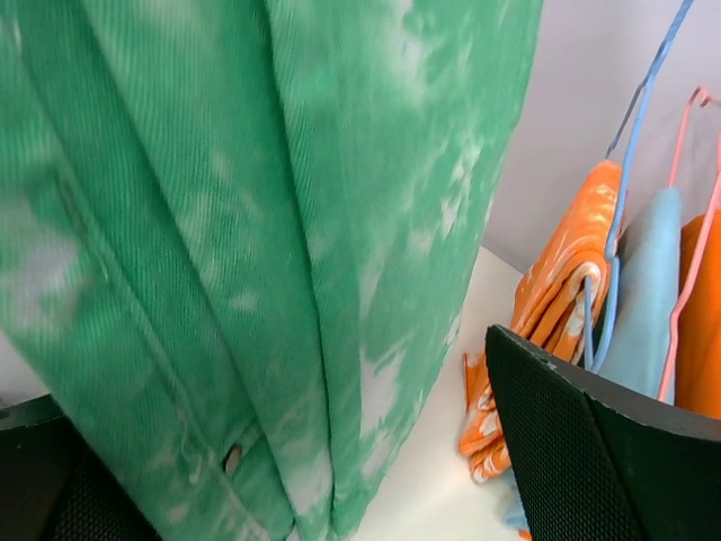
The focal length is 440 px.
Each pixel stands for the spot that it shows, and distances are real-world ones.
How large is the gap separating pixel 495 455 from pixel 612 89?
0.460 m

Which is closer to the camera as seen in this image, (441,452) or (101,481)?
(101,481)

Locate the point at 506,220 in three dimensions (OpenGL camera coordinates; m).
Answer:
(0.246, 0.091, -0.743)

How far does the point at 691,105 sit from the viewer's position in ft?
1.548

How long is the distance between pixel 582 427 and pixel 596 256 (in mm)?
276

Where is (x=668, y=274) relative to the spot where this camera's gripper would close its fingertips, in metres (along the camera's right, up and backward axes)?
(0.241, 0.020, -0.187)

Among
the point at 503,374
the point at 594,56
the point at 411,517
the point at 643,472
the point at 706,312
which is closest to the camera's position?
the point at 643,472

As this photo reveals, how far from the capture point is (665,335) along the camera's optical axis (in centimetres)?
29.9

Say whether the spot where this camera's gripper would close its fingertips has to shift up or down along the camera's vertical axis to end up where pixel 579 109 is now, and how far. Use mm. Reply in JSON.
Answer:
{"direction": "up", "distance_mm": 239}

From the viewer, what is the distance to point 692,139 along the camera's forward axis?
0.478 m

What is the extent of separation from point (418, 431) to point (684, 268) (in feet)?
1.018

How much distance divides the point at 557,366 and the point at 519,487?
3.9 cm

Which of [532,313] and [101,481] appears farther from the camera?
[532,313]

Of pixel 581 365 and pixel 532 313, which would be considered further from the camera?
pixel 532 313

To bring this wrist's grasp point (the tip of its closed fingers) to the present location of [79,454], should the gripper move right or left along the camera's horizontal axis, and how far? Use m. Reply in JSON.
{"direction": "left", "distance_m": 0.046}

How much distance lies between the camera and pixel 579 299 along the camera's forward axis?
0.326 metres

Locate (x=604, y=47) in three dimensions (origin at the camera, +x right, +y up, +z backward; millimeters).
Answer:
(298, 276, -532)

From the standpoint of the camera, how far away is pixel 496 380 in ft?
0.461

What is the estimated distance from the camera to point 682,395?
30.6 cm

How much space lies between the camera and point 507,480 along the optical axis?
0.464m

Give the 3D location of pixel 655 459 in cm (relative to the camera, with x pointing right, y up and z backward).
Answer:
(4.4, -2.8, -6.6)

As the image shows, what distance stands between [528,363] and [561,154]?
23.54 inches

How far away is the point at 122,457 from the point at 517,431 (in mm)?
97

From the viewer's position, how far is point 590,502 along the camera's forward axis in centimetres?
8.4

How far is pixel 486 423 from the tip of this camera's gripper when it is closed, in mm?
362

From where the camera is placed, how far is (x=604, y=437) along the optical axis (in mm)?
79

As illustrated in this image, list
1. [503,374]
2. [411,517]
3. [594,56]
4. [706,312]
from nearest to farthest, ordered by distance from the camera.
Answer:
[503,374] < [706,312] < [411,517] < [594,56]
